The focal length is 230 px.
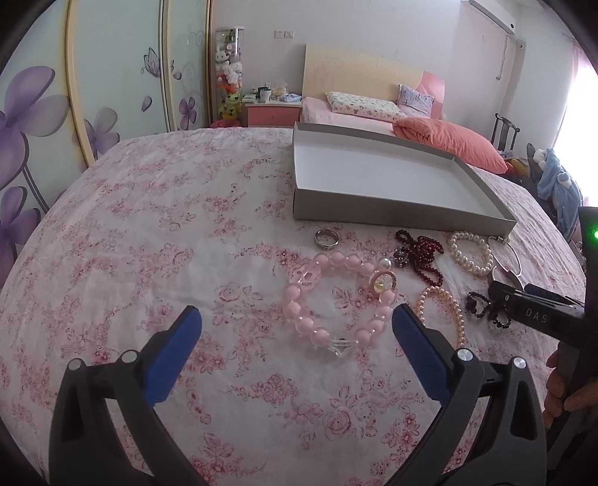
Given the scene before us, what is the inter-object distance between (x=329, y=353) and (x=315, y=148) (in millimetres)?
292

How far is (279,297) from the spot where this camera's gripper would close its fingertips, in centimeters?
3.4

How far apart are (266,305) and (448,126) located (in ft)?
4.927

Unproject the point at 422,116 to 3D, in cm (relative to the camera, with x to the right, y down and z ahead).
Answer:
(116.2, -118.8, 167.5)

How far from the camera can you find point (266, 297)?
0.160 meters

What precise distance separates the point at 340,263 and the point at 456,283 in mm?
121

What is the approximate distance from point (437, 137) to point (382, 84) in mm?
1181

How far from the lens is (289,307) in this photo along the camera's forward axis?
147 millimetres

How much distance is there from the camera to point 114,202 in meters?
0.220

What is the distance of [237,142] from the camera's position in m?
0.344

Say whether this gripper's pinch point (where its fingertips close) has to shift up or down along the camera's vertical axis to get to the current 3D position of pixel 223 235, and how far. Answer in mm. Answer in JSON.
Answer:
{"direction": "up", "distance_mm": 43}

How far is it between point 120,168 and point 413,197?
0.448 metres

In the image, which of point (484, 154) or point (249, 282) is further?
point (484, 154)

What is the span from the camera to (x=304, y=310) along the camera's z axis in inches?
6.13

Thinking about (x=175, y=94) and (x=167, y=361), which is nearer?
(x=167, y=361)

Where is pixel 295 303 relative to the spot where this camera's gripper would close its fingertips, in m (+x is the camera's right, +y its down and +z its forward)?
(-0.002, 0.004, 0.019)

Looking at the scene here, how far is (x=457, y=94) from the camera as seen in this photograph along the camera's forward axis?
5.569 ft

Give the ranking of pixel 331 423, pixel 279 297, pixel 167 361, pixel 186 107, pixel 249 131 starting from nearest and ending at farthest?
pixel 167 361 < pixel 331 423 < pixel 279 297 < pixel 249 131 < pixel 186 107

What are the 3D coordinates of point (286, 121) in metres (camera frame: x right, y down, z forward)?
(-0.100, -1.021, 1.727)

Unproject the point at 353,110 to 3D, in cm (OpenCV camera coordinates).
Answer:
(42.3, -103.2, 152.1)

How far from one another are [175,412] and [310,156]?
327mm

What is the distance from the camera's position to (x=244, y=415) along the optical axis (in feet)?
0.336

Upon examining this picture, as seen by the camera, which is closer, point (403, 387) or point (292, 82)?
point (403, 387)

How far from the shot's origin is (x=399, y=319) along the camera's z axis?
0.331 feet

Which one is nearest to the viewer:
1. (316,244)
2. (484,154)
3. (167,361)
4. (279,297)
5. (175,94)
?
(167,361)

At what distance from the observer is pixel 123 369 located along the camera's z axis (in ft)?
0.166

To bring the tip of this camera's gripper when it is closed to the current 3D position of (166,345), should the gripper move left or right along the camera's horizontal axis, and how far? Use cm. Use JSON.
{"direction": "left", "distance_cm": 4.9}
